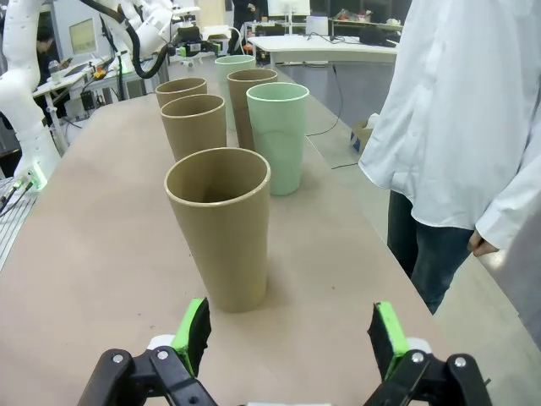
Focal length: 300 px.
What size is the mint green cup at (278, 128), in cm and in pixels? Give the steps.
Actual span ≈ 17.5 cm
Opposite edges: (278, 83), (278, 194)
Span in the image = 194 - 83 = 111 px
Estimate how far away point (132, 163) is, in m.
0.59
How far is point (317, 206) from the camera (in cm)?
45.9
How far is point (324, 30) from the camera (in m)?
4.34
